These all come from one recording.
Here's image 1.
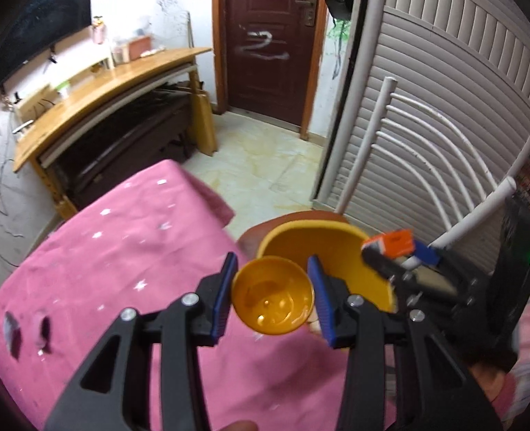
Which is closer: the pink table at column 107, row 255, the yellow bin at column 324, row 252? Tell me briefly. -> the pink table
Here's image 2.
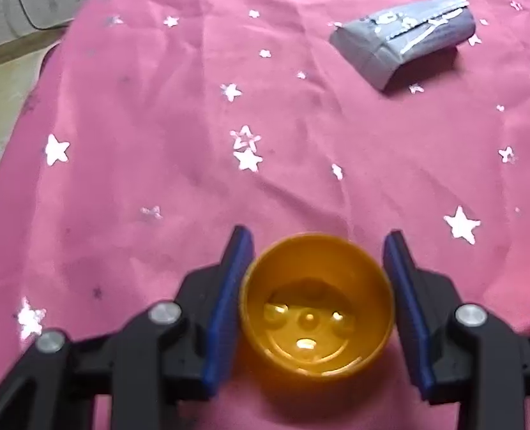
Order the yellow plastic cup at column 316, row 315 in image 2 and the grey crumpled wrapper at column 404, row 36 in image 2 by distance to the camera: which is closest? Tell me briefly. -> The yellow plastic cup is the nearer one.
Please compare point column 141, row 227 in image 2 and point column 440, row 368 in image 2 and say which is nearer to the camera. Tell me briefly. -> Point column 440, row 368 in image 2 is in front.
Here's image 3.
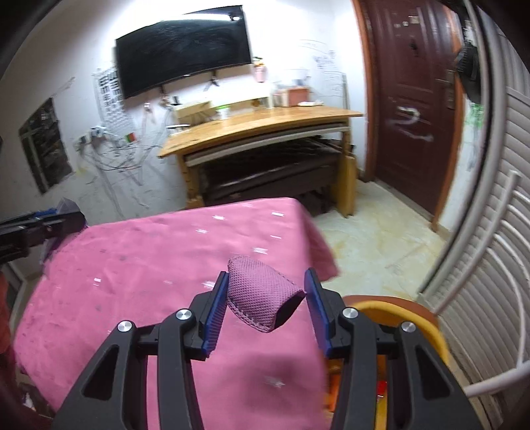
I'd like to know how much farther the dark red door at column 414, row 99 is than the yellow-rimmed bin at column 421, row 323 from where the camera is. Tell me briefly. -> About 738 millimeters further away.
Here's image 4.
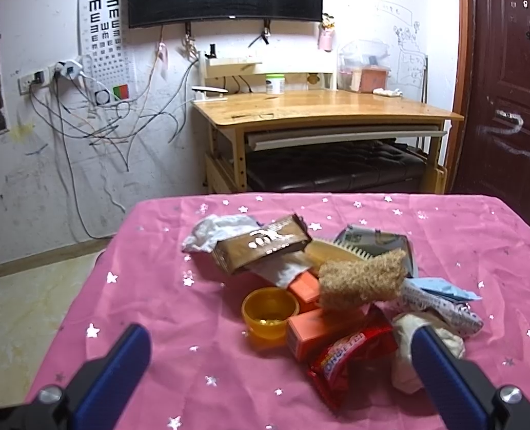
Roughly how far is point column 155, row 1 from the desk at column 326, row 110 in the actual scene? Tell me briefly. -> It's about 947 millimeters.
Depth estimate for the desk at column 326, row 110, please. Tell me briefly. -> Its depth is about 1086 millimeters.
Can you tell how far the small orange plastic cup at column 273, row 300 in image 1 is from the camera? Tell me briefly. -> Depth: 109 millimeters.
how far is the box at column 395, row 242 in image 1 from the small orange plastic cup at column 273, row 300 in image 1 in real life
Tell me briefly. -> 126 millimeters or so.
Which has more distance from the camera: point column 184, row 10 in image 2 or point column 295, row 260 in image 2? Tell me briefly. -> Point column 184, row 10 in image 2, it's more distant.
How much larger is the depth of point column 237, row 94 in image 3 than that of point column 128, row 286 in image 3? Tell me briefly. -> It's 1077 millimeters deeper.
